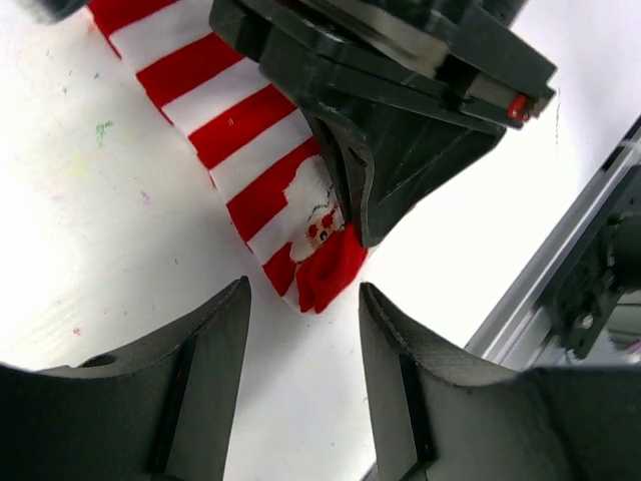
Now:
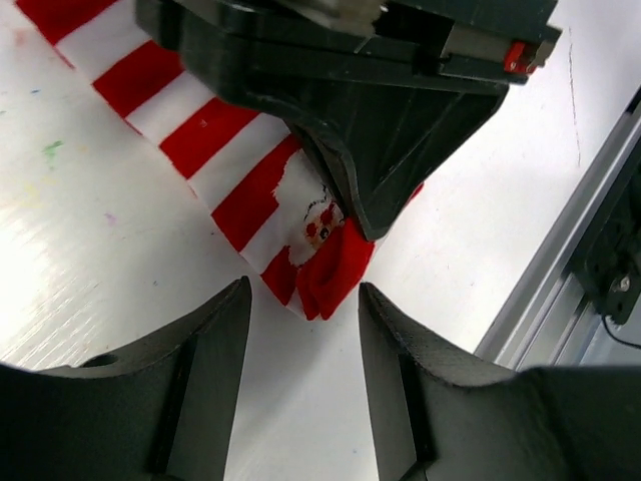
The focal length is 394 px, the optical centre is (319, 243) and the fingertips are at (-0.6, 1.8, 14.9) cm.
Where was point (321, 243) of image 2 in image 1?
[320, 244]
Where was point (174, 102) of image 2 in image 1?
[207, 100]
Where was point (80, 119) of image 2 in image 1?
[131, 105]
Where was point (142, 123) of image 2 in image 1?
[175, 115]
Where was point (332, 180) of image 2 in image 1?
[345, 187]
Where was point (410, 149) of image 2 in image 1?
[418, 170]
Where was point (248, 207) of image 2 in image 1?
[260, 203]
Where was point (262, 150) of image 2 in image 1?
[280, 152]
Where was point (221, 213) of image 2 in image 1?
[235, 205]
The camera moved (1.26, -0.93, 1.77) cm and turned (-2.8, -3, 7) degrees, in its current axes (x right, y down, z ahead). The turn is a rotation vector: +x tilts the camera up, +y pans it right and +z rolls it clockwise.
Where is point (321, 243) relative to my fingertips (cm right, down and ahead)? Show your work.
Same point in image 1: (320, 244)
Lens distortion: small
Without the rotation = (320, 244) rotated by (2.8, 3, -7) degrees = (340, 223)
Parallax in y = 223 - 243 = -20 px
Pixels from centre = 223 - 243 = -20 px
Depth = (focal length × move down - pixels from centre × move ahead) / parallax = (394 × (-0.93) - (-20) × 1.77) / (-20) = (-366.42 - (-35.4)) / (-20) = -331.02 / (-20) = 16.6 cm
Right of the camera = (x - centre x) × depth / focal length = (321 - 319) × 16.6 / 394 = 0.1 cm
Down from the camera = (y - centre y) × depth / focal length = (243 - 243) × 16.6 / 394 = 0.0 cm
From the fingertips = (right, down, depth) - fingertips = (0.1, 0.0, 16.6) - (-0.6, 1.8, 14.9) = (0.7, -1.8, 1.7) cm
Would the fingertips close on that exact spot? no
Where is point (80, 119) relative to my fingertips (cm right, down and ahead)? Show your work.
Same point in image 1: (131, 105)
Lens distortion: small
Without the rotation = (131, 105) rotated by (2.8, 3, -7) degrees = (136, 109)
Parallax in x = 136 - 80 = 56 px
Pixels from centre = 136 - 319 = -183 px
Depth = (focal length × move right - pixels from centre × move ahead) / parallax = (394 × 1.26 - (-183) × 1.77) / 56 = (496.44 - (-323.91)) / 56 = 820.35 / 56 = 14.6 cm
Right of the camera = (x - centre x) × depth / focal length = (80 - 319) × 14.6 / 394 = -8.9 cm
Down from the camera = (y - centre y) × depth / focal length = (119 - 243) × 14.6 / 394 = -4.6 cm
From the fingertips = (right, down, depth) - fingertips = (-8.9, -4.6, 14.6) - (-0.6, 1.8, 14.9) = (-8.3, -6.4, -0.3) cm
Would the fingertips close on that exact spot? no
